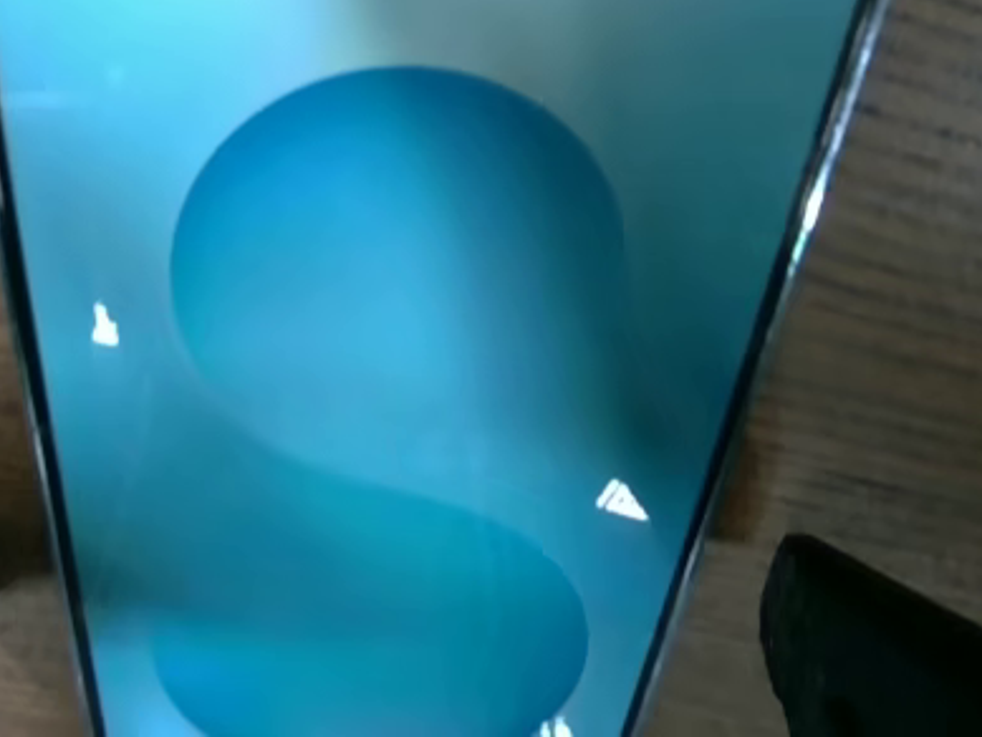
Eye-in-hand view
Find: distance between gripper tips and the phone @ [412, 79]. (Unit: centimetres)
6 centimetres
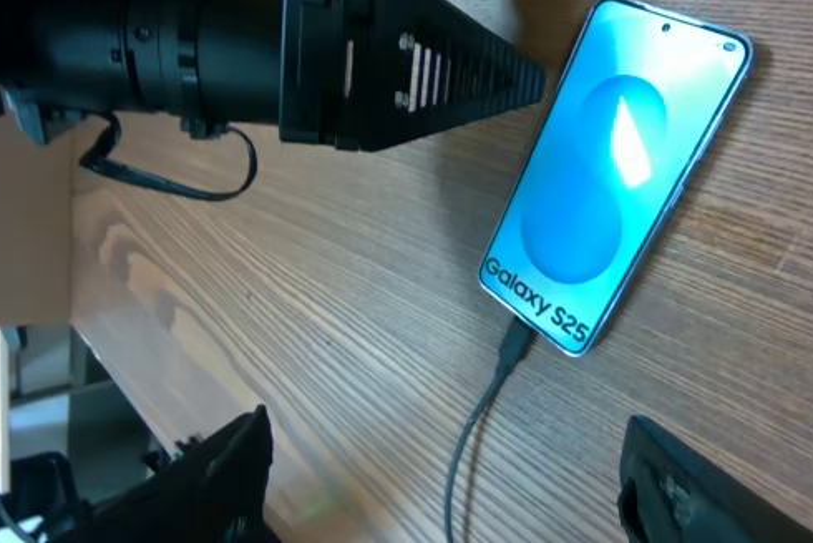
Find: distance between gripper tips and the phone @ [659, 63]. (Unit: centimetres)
18 centimetres
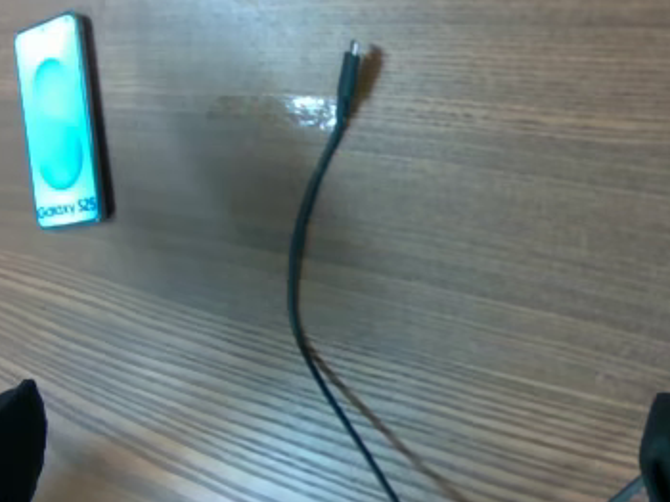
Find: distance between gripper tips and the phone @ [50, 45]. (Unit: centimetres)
42 centimetres
